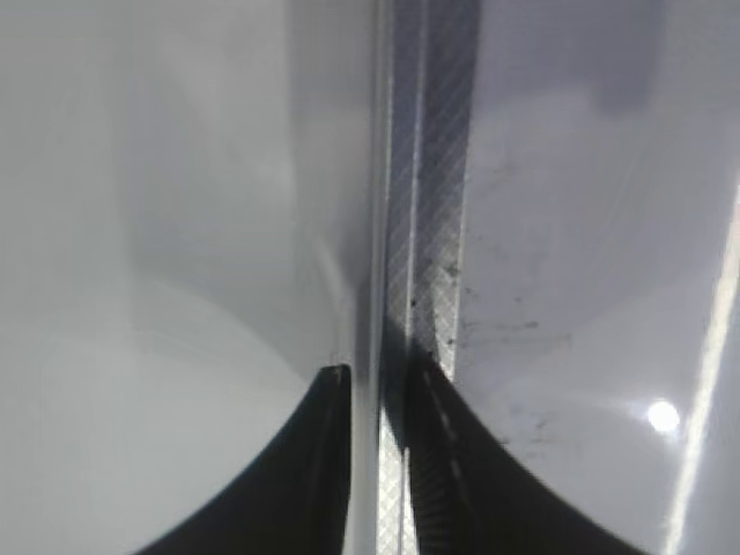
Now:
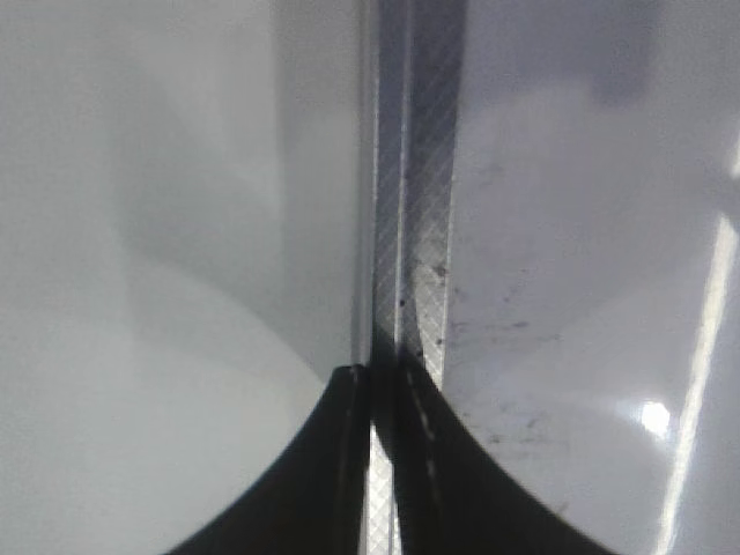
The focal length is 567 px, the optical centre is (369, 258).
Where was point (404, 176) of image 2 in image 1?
[416, 176]
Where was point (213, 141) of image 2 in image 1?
[224, 142]
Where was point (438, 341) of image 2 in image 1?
[449, 341]
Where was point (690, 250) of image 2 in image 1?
[703, 249]
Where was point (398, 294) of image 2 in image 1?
[409, 294]
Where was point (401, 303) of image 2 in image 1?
[412, 304]
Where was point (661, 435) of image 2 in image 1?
[671, 436]
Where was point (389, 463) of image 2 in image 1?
[399, 463]
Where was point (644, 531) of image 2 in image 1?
[656, 531]
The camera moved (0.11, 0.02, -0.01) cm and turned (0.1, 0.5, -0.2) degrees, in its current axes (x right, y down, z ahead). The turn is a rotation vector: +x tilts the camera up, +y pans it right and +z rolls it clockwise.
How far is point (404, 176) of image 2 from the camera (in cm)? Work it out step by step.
Same point in image 1: (416, 176)
Lens distortion: small
Without the rotation = (416, 176) rotated by (-0.1, -0.5, 0.2) degrees = (411, 177)
Shift in x = 411 − 404 = 7 px, too small to triangulate
Estimated depth ≈ 10.7 cm
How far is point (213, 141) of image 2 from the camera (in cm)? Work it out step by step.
Same point in image 1: (224, 142)
Lens distortion: small
Without the rotation = (224, 142) rotated by (-0.1, -0.5, 0.2) degrees = (219, 142)
Shift in x = 219 − 213 = 6 px, too small to triangulate
Estimated depth ≈ 10.2 cm
